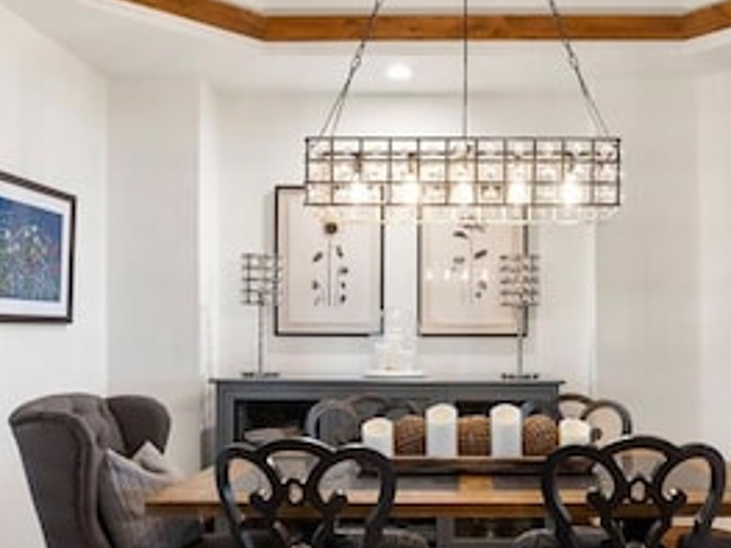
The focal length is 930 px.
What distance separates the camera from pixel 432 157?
3369 millimetres

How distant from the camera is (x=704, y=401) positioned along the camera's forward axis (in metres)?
5.18

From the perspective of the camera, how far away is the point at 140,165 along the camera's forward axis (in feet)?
18.2

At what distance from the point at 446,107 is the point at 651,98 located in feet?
4.03

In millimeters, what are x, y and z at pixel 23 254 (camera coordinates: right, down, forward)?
(-1568, -79, 4563)

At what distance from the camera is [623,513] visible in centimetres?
237

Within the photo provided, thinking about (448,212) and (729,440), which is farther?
(729,440)

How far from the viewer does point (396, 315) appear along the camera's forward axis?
5.63 m

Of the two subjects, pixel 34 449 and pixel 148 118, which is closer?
pixel 34 449

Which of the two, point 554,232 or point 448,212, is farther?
point 554,232

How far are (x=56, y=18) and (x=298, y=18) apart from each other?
46.5 inches

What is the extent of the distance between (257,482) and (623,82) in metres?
3.55

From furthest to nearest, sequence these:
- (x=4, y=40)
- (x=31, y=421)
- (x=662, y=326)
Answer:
(x=662, y=326) > (x=4, y=40) > (x=31, y=421)

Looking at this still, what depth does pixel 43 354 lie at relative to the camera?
4775 mm

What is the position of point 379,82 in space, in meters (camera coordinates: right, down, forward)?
(0.10, -1.11, 5.57)

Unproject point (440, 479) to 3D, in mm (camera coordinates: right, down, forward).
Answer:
(238, 643, 2870)

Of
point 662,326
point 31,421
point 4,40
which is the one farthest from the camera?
point 662,326

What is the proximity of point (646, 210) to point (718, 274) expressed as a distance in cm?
56

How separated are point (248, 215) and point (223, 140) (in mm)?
482

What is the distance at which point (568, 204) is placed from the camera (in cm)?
335

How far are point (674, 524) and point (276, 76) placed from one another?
3859 millimetres

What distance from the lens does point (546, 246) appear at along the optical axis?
558 centimetres

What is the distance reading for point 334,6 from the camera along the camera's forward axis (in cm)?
503
